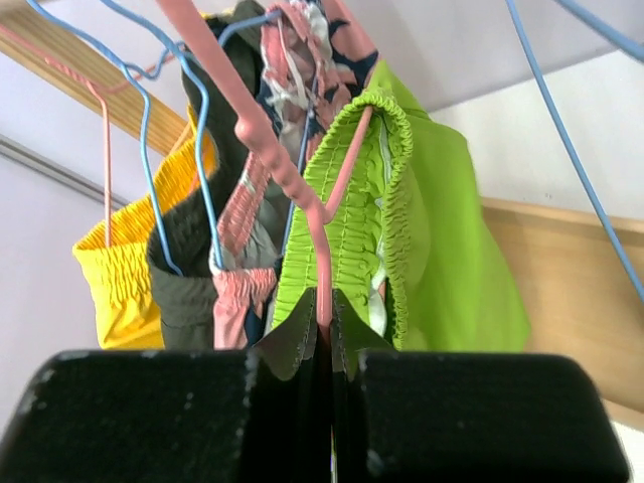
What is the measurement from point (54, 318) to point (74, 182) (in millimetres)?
321

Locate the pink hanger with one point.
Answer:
(277, 164)

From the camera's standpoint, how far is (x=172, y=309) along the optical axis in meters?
0.272

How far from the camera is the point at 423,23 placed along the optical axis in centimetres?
56.6

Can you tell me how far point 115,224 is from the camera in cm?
34.7

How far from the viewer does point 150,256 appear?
0.270 m

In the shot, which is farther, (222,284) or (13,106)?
(13,106)

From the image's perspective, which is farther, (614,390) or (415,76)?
(415,76)

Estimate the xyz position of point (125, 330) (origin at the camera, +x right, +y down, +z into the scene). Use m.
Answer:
(-0.165, 0.066, 0.320)

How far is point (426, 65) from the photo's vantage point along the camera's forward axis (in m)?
0.638

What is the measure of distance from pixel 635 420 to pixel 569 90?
1.690ft

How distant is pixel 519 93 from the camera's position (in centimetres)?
67.4

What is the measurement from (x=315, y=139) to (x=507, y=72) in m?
0.495

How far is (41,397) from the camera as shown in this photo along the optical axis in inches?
1.34

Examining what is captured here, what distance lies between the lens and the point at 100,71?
0.359m

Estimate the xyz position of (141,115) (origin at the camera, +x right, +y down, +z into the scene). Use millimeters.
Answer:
(-195, -147, 408)

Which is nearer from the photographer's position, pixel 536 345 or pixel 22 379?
pixel 536 345

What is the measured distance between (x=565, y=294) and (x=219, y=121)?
499 millimetres
